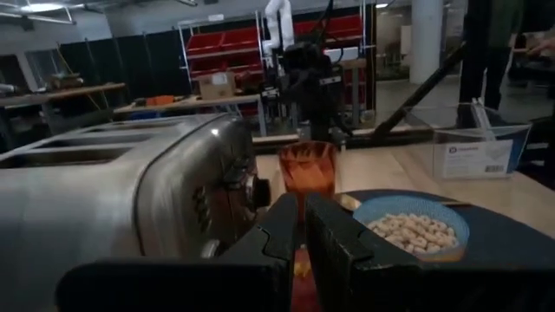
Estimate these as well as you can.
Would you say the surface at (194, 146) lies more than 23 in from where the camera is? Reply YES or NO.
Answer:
NO
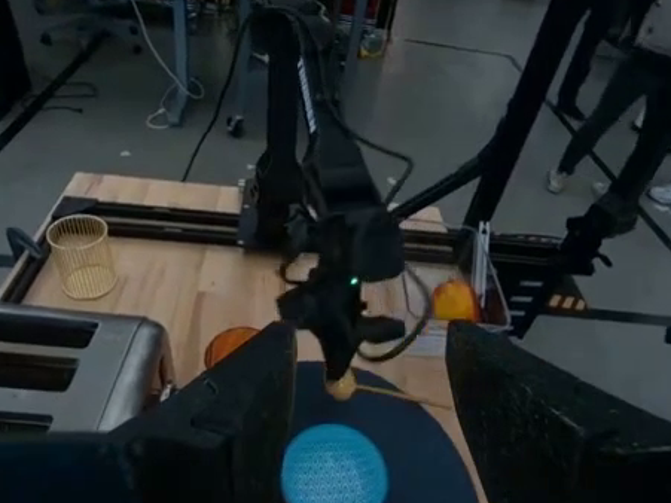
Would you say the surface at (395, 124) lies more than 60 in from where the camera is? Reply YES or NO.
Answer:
YES
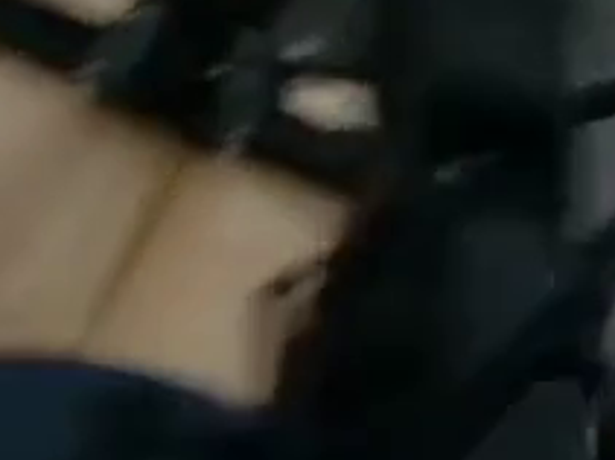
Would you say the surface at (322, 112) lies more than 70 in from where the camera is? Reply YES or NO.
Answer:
NO
